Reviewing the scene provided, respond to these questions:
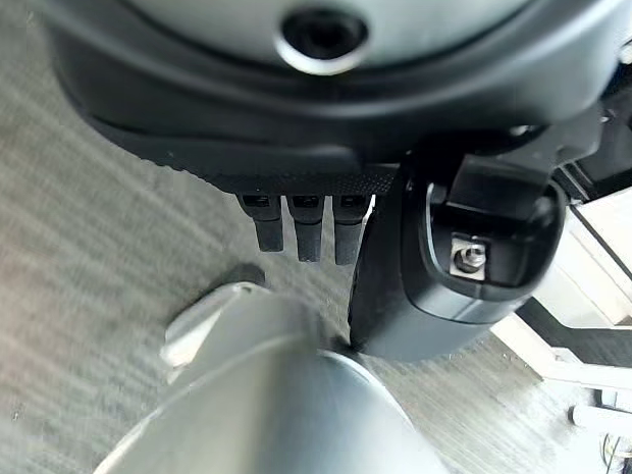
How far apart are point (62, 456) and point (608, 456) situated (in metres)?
1.369

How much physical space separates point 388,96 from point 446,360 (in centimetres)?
80.3

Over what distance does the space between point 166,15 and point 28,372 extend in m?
0.668

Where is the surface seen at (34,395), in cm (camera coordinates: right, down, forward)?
(-43.8, 24.6, 49.3)

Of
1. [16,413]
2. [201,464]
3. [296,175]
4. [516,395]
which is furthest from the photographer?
[516,395]

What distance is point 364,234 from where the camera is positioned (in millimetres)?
82

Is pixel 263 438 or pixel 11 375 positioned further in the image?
pixel 11 375

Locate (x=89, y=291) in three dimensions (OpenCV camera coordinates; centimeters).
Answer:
(-37.5, 9.0, 53.5)

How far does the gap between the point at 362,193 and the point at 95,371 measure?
1.992 feet

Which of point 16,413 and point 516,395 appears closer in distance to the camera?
point 16,413

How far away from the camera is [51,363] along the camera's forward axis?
50.6 cm

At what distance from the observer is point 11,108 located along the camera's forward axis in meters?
0.529

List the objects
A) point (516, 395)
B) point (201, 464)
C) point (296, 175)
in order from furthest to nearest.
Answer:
point (516, 395)
point (296, 175)
point (201, 464)

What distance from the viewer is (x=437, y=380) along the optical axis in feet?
2.299

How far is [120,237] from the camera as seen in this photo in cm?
55.2

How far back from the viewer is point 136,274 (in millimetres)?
556

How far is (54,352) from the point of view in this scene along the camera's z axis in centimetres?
50.9

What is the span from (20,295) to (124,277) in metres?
0.145

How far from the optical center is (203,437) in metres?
0.069

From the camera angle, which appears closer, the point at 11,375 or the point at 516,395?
the point at 11,375

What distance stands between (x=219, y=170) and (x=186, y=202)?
563mm

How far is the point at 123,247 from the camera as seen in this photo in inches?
21.76

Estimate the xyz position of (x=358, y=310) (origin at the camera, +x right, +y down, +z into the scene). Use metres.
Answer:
(0.012, 0.021, 0.085)
